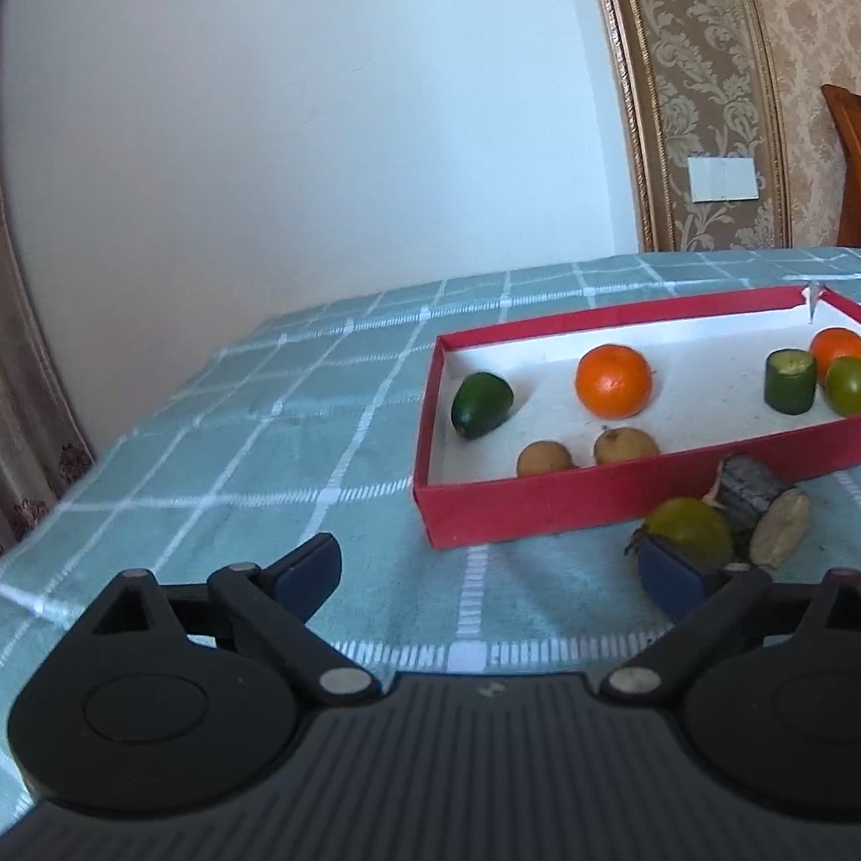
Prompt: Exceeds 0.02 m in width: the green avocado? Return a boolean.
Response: True

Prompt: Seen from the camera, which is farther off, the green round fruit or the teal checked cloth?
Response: teal checked cloth

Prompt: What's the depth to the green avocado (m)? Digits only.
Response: 0.268

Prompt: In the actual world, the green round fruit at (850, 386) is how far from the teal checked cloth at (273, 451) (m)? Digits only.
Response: 0.357

